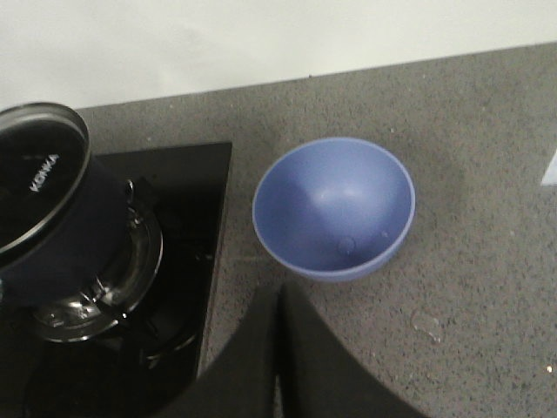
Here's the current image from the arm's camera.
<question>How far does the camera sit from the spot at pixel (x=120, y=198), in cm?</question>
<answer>42.6 centimeters.</answer>
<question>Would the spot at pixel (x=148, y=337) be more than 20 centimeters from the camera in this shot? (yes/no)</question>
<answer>Yes.</answer>
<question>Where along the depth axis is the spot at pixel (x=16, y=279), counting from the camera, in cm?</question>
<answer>35.2 centimeters.</answer>
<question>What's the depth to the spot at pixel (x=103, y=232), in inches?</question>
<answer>15.5 inches.</answer>
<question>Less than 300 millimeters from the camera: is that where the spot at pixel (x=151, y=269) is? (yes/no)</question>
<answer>No.</answer>
